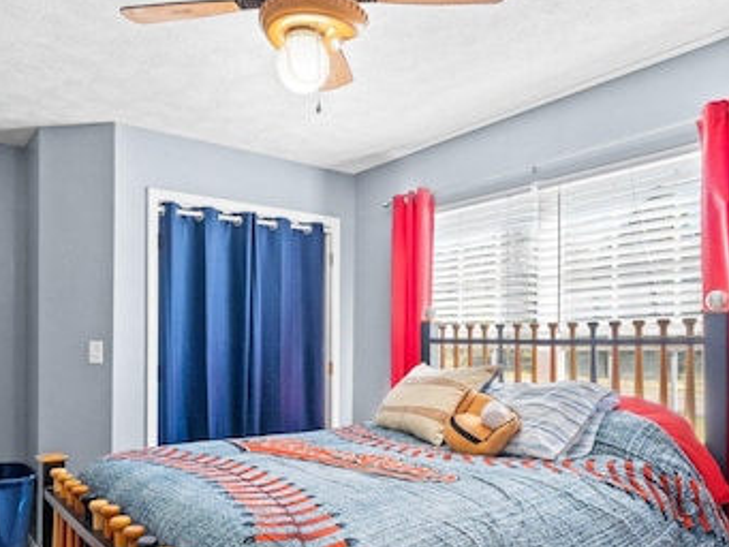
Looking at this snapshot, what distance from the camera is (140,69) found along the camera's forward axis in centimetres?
262

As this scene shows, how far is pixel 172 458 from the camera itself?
1.92m

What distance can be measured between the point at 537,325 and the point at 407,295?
2.58 ft

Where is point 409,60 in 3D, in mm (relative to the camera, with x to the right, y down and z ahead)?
(169, -843, 2626)

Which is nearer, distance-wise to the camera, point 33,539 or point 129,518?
point 129,518

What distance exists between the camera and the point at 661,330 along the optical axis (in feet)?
8.42

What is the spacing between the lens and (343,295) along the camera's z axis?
4028mm

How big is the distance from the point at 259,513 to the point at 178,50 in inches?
73.3

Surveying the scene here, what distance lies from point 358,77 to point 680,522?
6.84 ft

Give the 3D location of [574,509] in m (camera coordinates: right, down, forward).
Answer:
(0.57, 0.65, 1.67)

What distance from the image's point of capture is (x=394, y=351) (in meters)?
3.53

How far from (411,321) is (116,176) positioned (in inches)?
69.4

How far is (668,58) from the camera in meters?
2.65

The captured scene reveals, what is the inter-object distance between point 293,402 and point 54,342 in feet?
4.65

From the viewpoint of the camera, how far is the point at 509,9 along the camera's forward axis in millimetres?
2277

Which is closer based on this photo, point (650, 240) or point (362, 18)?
point (362, 18)

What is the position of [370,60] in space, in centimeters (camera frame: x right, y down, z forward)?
(1, -85, 262)

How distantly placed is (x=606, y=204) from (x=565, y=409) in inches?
39.3

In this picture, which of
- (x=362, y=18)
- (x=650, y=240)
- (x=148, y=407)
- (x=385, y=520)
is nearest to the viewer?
(x=385, y=520)

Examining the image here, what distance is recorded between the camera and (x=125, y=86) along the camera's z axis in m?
2.78

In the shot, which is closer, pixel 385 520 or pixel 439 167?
pixel 385 520

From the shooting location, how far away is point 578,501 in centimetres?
171

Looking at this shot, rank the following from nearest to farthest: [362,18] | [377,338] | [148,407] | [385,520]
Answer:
[385,520], [362,18], [148,407], [377,338]
